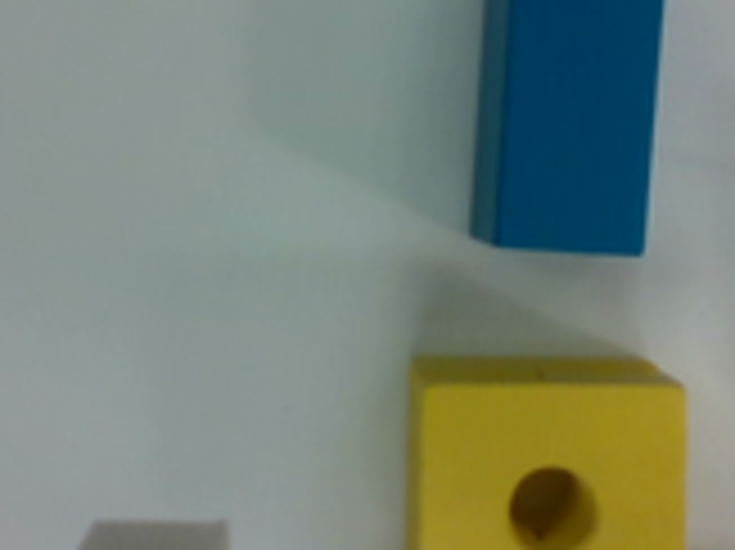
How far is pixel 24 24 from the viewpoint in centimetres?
28.2

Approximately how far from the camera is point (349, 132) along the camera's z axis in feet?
0.945

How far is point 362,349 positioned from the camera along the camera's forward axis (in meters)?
0.294

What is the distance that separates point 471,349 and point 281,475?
48 mm

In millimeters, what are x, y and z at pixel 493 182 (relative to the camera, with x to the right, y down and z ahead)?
(25, -18, 269)

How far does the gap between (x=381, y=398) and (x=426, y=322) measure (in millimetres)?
19

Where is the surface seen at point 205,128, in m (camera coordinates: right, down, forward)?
(-0.034, -0.031, 0.286)

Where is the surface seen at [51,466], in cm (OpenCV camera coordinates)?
(-6.7, 4.1, 29.3)

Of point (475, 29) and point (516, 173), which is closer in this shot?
point (516, 173)

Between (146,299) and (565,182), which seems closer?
(565,182)

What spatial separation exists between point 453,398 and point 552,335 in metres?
0.038

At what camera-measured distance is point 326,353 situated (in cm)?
29.3

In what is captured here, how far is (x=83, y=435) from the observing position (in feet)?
0.960

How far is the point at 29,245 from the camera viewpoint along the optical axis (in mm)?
287

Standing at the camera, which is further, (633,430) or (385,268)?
(385,268)

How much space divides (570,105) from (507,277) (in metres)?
0.045

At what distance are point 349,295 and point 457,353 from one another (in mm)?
26

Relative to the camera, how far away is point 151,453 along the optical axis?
294mm

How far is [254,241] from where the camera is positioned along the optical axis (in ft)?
0.950

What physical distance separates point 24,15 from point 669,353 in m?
0.153

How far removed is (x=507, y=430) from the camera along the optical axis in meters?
0.268
